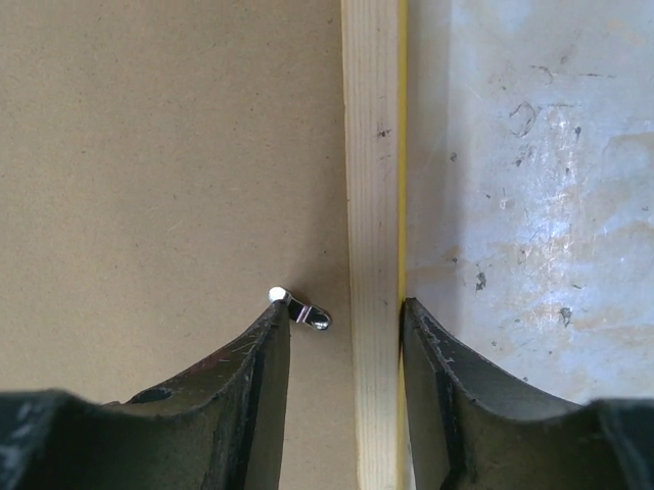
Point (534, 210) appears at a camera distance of 13.1 cm.
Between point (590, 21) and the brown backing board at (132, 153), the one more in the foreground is point (590, 21).
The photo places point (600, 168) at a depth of 12.3 cm.
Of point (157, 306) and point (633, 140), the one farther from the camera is point (157, 306).
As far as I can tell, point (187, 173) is 15.4 cm from the camera.
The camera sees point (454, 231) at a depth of 14.0 cm.
